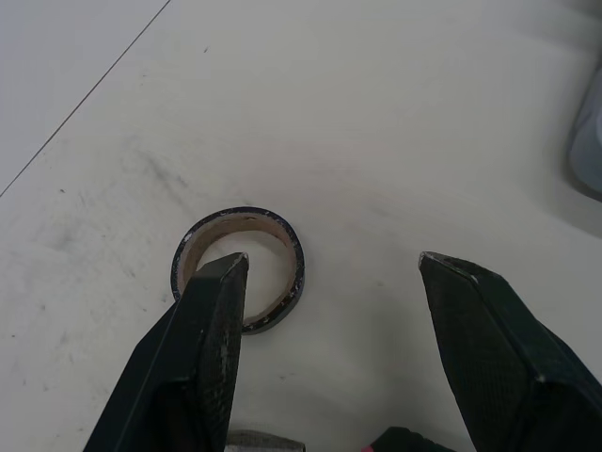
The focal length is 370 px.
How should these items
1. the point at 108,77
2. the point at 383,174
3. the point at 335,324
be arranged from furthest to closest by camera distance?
the point at 108,77, the point at 383,174, the point at 335,324

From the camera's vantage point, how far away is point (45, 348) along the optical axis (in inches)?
4.67

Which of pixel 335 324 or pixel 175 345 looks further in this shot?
pixel 335 324

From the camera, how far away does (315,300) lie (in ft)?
0.380

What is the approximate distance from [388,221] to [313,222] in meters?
0.025

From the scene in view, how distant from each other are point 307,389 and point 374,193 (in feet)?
0.222

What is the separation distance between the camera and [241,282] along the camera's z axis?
4.13 inches

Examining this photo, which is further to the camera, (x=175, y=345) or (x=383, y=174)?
(x=383, y=174)

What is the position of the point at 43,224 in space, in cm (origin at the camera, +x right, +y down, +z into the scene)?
(-9.6, -0.1, 13.6)

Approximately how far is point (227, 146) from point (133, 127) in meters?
0.042

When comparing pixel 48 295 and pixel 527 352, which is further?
pixel 48 295

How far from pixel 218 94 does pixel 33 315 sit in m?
0.106

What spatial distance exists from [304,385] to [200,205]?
0.232 ft

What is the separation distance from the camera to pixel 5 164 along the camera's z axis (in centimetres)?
14.8

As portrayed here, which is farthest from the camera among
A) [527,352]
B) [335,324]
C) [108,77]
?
[108,77]

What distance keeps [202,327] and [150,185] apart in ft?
0.293

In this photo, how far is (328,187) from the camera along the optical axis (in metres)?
0.132

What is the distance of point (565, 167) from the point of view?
12.7 cm

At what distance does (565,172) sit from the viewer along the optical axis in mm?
126

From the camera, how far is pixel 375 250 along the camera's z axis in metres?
0.122

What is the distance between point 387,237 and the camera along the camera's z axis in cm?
12.3

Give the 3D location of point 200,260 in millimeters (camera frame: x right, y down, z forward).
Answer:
(-35, 12, 128)

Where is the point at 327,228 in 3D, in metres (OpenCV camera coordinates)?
(0.008, 0.000, 0.126)
